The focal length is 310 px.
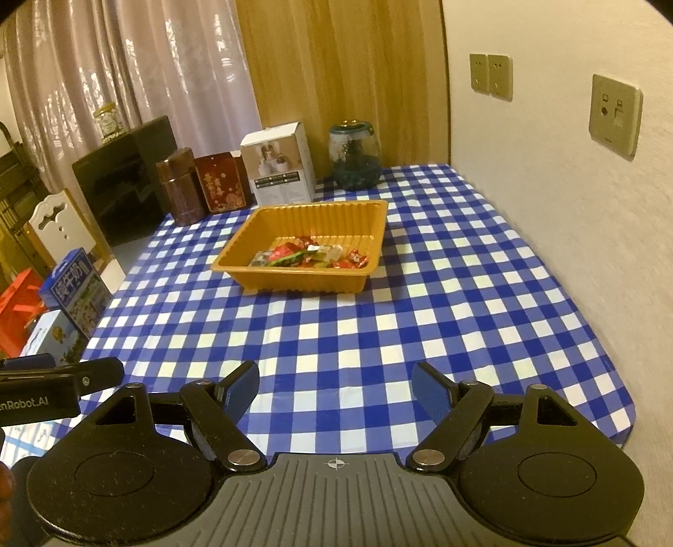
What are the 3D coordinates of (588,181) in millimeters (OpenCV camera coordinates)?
(351, -153, 313)

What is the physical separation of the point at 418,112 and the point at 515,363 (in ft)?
2.287

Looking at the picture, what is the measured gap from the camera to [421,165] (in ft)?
2.752

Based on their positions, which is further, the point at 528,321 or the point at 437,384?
the point at 528,321

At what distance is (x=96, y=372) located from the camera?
0.468ft

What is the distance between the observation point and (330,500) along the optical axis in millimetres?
46

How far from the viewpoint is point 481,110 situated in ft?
1.857

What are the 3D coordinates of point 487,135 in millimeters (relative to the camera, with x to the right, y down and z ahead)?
(335, -346, 578)

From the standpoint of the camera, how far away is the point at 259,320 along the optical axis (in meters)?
0.482

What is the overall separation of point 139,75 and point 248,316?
1668mm

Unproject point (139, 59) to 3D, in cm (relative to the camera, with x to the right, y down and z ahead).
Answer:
(-106.5, -125.4, 109.8)

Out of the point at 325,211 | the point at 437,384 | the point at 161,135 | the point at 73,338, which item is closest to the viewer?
the point at 437,384

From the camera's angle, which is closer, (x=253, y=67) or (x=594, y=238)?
(x=594, y=238)

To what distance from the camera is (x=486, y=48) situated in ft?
1.460

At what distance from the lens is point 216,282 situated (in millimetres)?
575

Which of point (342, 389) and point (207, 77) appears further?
point (207, 77)

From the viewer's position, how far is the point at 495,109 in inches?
19.93

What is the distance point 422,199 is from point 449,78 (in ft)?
1.239

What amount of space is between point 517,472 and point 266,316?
46.4 centimetres

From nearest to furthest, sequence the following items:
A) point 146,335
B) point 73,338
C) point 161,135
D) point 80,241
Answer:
point 146,335, point 73,338, point 161,135, point 80,241

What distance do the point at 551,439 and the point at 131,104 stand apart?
6.496 feet

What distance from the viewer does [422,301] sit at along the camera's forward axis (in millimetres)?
458

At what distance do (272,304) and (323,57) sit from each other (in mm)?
621
